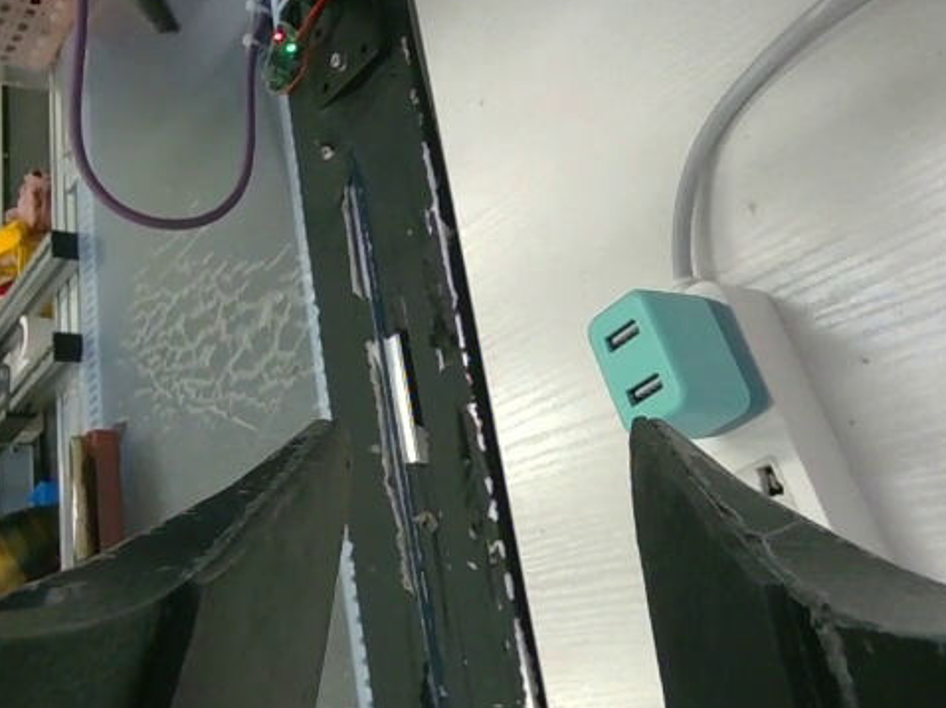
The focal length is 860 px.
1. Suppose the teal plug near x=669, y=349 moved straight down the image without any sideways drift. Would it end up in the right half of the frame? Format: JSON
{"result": "yes"}
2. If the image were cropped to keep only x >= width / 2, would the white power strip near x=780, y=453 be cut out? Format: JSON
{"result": "no"}
